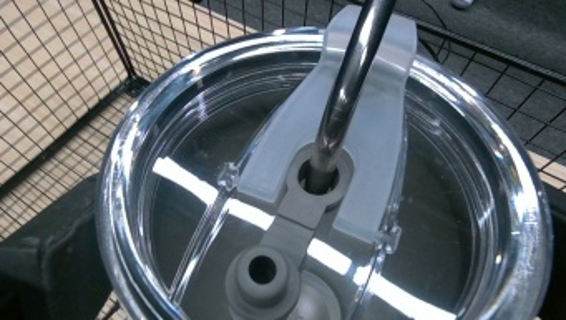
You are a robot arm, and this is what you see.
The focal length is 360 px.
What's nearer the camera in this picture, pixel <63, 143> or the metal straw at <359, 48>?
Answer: The metal straw at <359, 48> is closest.
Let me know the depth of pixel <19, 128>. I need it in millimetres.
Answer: 301 mm.
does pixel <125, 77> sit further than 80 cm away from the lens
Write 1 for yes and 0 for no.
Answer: 0
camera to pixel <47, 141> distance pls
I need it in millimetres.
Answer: Approximately 300 mm.
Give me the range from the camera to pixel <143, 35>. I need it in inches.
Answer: About 14.6 in from the camera.
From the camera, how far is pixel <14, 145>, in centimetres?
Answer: Estimated at 29.6 cm.
